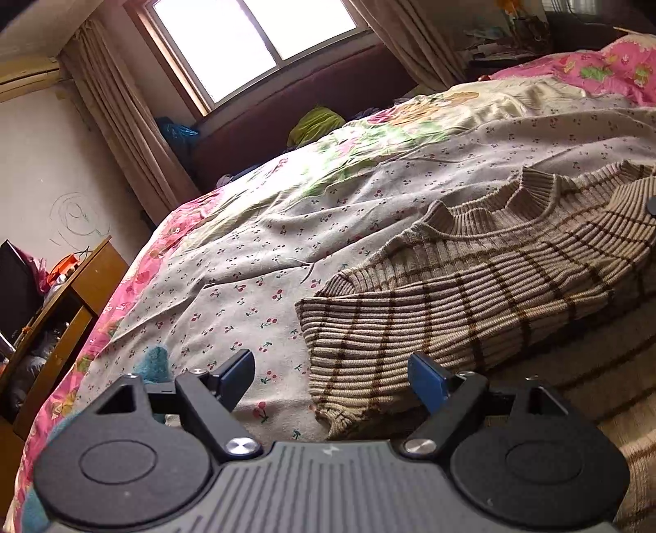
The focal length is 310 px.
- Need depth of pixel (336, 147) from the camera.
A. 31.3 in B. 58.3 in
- A.
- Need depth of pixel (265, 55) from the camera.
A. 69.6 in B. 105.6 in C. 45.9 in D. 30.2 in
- A.
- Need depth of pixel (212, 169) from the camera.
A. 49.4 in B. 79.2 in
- B.
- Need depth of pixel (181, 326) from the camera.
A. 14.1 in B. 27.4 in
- A.
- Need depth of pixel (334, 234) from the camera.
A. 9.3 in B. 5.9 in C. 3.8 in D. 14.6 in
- D.
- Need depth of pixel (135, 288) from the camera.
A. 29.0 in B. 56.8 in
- A.
